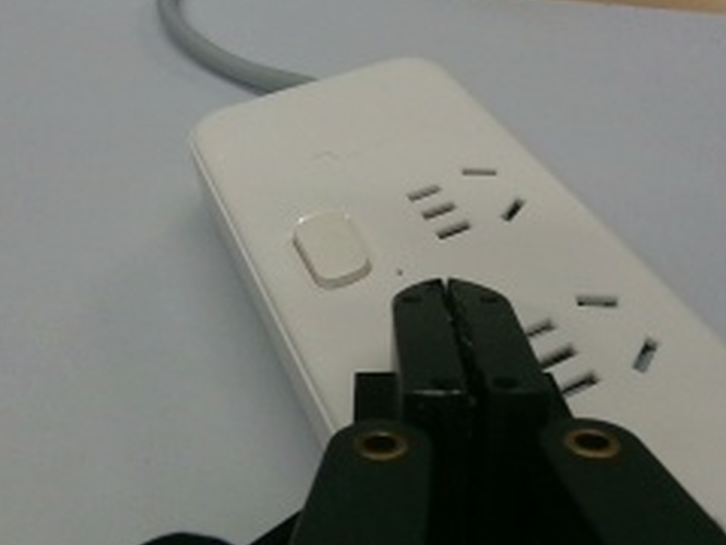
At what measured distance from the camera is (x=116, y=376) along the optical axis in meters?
0.149

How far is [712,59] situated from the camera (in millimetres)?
225

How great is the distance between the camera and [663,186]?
7.22 inches

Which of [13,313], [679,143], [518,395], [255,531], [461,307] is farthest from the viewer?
[679,143]

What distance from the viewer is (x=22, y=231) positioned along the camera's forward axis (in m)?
0.183

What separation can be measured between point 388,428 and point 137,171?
0.498ft

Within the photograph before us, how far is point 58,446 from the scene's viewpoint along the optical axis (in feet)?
0.454

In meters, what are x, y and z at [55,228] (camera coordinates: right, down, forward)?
(-0.084, -0.012, 0.183)

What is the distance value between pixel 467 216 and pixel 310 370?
4.8 centimetres

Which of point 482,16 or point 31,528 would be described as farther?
point 482,16

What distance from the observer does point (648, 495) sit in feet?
0.195

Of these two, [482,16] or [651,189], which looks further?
[482,16]

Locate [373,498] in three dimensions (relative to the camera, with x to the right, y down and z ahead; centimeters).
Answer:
(0.1, 2.1, 6.1)

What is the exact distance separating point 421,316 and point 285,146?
7.7 cm

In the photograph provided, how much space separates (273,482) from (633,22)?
212 millimetres

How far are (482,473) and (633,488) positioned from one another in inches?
0.72

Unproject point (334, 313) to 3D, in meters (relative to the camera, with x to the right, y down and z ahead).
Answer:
(-0.005, 0.008, 0.122)

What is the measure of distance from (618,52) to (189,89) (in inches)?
5.86

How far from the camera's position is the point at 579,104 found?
211 millimetres

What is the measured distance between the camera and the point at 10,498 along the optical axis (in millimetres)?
131

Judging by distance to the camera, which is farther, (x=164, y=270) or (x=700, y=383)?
(x=164, y=270)

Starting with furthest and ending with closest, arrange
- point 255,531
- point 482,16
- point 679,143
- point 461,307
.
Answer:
point 482,16
point 679,143
point 255,531
point 461,307

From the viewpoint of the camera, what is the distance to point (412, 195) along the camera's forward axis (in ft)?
0.465
